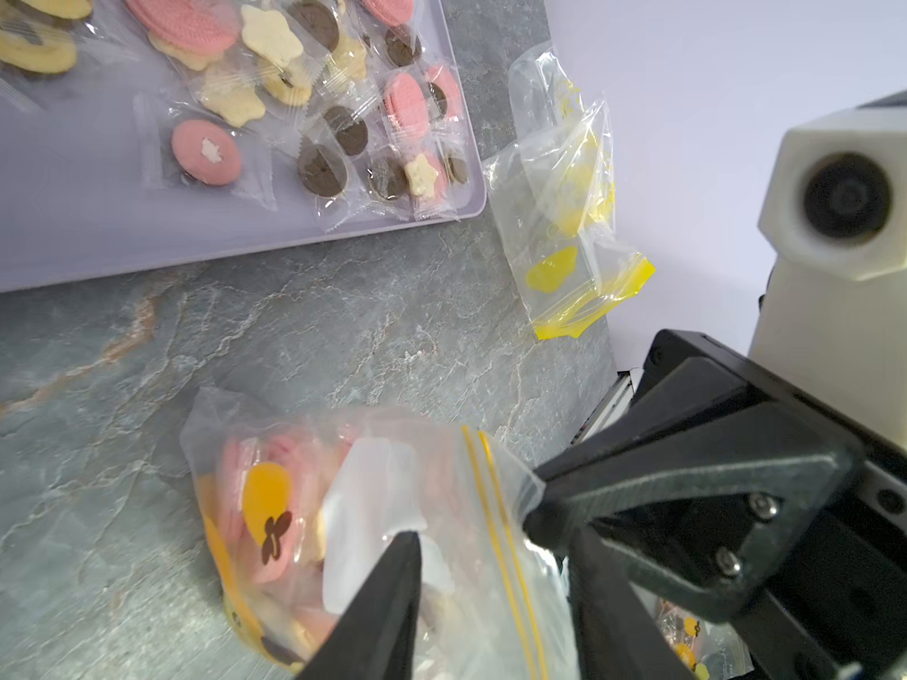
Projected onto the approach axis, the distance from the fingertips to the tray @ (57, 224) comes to 10 centimeters.
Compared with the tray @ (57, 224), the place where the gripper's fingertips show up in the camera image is lower.
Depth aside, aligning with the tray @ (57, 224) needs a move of 18 centimeters to the left and 5 centimeters up.
